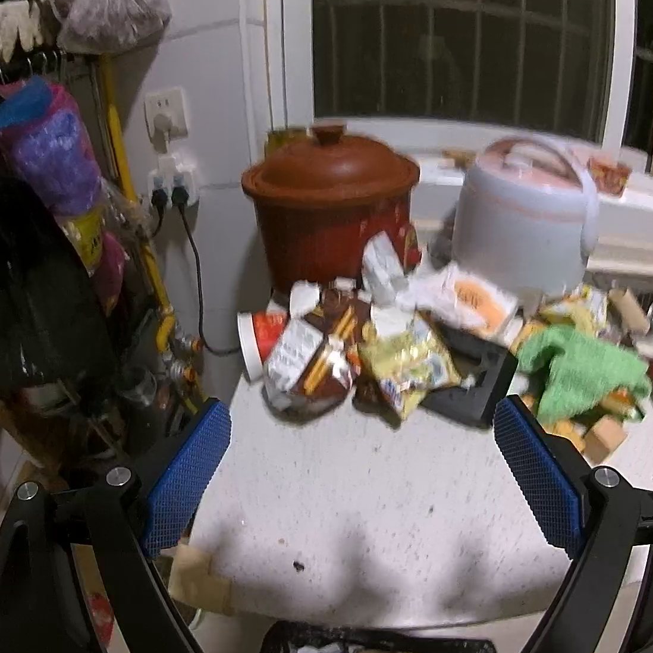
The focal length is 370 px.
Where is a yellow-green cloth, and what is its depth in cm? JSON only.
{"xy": [587, 369], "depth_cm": 30.5}
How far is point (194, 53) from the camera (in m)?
0.45
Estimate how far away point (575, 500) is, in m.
0.06
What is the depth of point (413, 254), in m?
0.48
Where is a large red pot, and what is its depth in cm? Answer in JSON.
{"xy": [326, 191], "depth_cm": 38.1}
